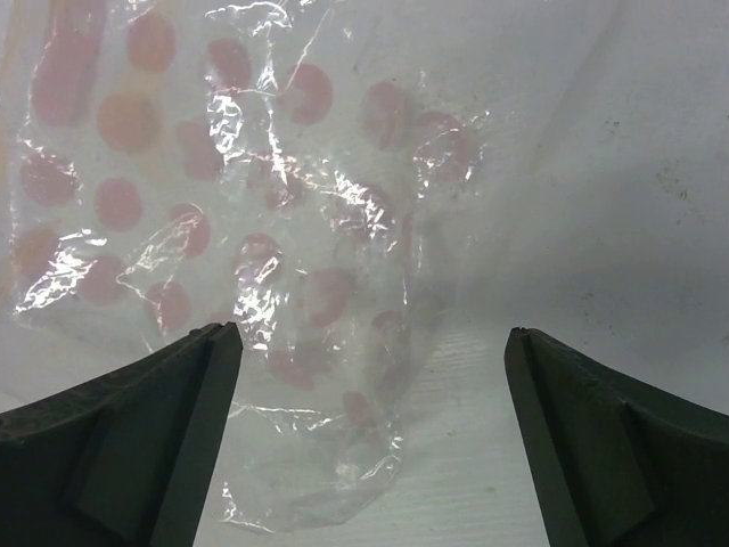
1. Range to the spot at 617,51? Roughly is fine.
about 0.18 m
2. Tell me the distance from the viewpoint to the spot at 655,49. Roughly is fine.
about 0.18 m
3. Out of the spot at 103,251 and the spot at 582,241, which one is the farther away?
the spot at 103,251
4. Tell me how far it is between the spot at 2,288 and the spot at 587,278. Roughly is fine.
about 0.31 m
5. Which is nearest the camera out of the spot at 2,288 and the spot at 335,390?
the spot at 335,390
